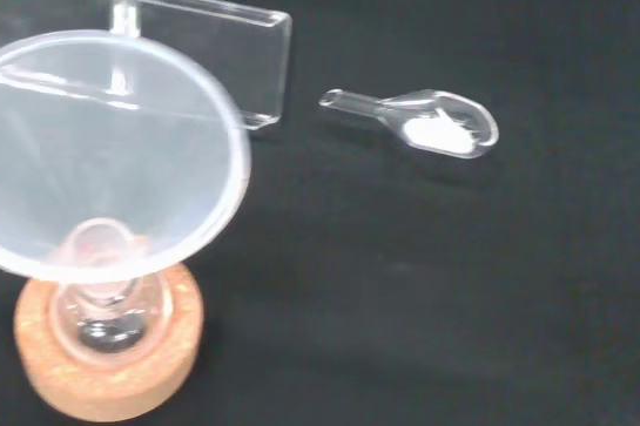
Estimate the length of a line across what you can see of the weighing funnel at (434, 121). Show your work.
True span ≈ 11.7 cm
Edge pixels: (326, 94), (498, 137)
Span in the image = √((498 - 326)² + (137 - 94)²) = 177 px
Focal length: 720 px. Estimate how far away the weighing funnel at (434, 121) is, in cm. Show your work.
Distance from the camera = focal length · true span / span in the image = 720 · 11.7 / 177 = 47.6 cm
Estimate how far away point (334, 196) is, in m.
0.434
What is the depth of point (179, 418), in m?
0.348
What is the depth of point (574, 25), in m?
0.557
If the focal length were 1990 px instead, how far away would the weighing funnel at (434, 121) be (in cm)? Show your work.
Distance from the camera = focal length · true span / span in the image = 1990 · 11.7 / 177 = 131.5 cm
